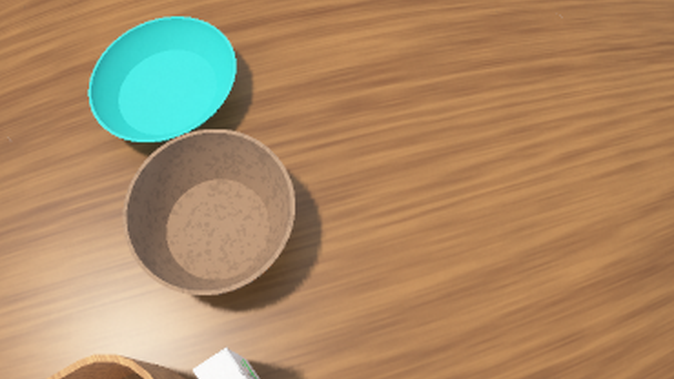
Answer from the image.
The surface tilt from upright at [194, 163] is 24°.
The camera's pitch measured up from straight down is 23°.
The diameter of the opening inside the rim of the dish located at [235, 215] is 8 cm.
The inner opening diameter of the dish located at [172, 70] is 9 cm.
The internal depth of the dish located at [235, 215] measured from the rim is 3 cm.
